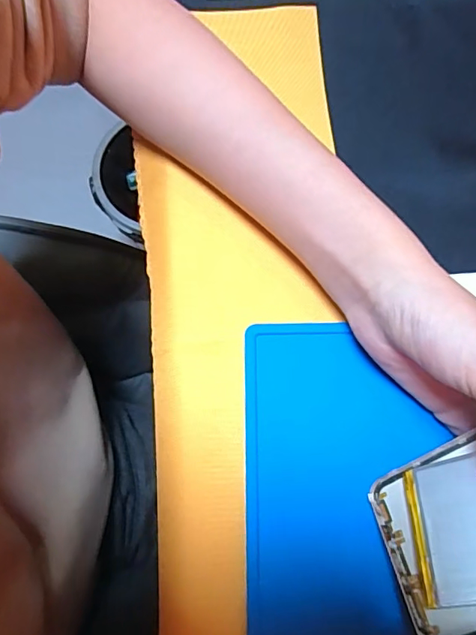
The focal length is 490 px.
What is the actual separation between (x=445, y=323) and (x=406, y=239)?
0.145ft

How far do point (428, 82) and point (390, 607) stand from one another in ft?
0.977

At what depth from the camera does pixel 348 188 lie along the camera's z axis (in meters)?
0.226

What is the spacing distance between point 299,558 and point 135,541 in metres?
0.253

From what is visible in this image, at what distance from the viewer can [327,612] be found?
22.6cm

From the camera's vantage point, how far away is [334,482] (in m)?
0.247

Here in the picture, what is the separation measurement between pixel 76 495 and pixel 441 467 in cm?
30.1

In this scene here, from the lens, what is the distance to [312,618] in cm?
22.7

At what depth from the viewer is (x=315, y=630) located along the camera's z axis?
22.4cm

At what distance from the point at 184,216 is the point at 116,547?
31.9 cm

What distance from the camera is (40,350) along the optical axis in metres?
0.386

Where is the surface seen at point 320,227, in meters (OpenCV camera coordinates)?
(0.040, -0.039, 0.229)

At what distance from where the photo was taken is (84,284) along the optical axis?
50.1cm

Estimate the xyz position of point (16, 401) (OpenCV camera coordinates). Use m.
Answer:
(-0.160, 0.066, 0.368)

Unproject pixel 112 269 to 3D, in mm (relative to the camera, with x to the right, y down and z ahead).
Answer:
(-119, -42, 503)

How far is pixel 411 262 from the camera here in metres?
0.203

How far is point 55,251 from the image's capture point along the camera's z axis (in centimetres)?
48.8

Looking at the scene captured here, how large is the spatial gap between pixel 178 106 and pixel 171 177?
0.144ft
